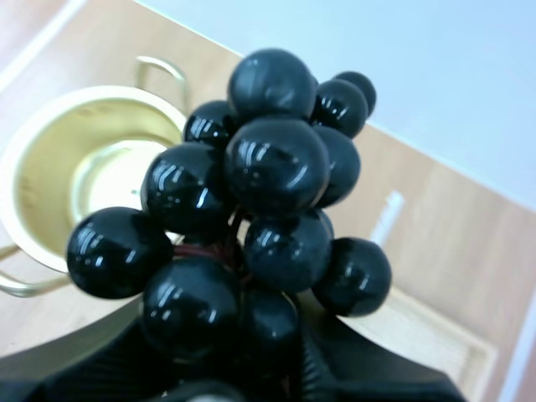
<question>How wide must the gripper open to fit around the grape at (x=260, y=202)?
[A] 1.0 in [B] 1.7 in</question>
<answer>A</answer>
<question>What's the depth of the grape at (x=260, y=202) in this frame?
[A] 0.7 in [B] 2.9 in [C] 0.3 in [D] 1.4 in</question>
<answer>B</answer>
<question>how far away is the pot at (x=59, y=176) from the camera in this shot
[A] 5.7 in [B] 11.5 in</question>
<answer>B</answer>
